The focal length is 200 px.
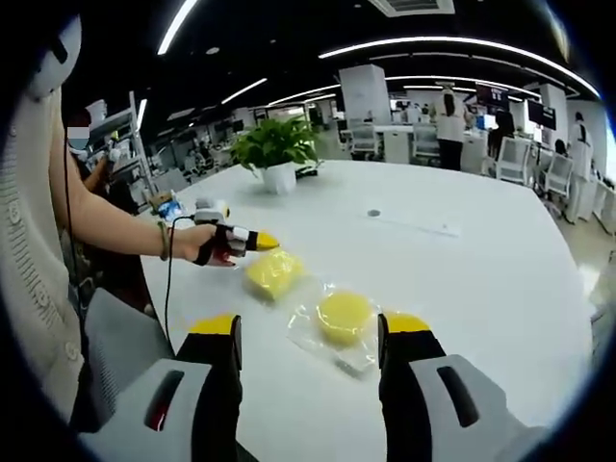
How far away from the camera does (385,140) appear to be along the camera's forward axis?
283.4 centimetres

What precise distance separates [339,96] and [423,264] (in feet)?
19.275

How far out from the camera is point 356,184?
2.680 feet

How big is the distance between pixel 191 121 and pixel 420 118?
6.566 m

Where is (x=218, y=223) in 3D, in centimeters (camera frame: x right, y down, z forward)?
(-18.0, -0.8, 37.9)

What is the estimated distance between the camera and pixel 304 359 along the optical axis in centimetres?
24.9

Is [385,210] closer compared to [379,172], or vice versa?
[385,210]

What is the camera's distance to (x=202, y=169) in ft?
17.298

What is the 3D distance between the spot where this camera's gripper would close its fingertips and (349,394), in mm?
174

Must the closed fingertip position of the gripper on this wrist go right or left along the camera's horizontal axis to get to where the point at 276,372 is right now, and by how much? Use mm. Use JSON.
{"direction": "left", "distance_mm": 57}

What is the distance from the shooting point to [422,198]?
1.979 feet

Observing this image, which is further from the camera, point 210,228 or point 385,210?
point 385,210

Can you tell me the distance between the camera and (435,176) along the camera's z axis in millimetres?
765

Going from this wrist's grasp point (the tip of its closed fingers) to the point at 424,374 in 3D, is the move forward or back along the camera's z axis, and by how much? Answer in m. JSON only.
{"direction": "back", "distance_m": 0.081}

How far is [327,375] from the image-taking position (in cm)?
22.0

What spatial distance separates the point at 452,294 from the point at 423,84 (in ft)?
22.085

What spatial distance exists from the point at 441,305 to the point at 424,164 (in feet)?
10.217

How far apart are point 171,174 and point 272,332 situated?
326.0 centimetres

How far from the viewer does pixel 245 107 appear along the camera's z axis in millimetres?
5081

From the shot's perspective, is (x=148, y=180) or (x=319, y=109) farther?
(x=319, y=109)

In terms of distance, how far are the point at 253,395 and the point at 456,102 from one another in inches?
116.75

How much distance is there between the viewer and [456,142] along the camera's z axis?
6.422 ft

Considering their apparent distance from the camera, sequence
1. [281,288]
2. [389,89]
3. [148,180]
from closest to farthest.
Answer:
[281,288], [148,180], [389,89]

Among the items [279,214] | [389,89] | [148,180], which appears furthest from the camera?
[389,89]

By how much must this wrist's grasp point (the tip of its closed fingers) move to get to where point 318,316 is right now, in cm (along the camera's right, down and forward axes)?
(0.2, 7.4, 15.0)

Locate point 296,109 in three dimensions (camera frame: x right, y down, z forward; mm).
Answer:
(-346, -3381, 5092)

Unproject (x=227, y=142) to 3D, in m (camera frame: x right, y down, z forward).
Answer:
(-2.457, -2.563, 5.412)
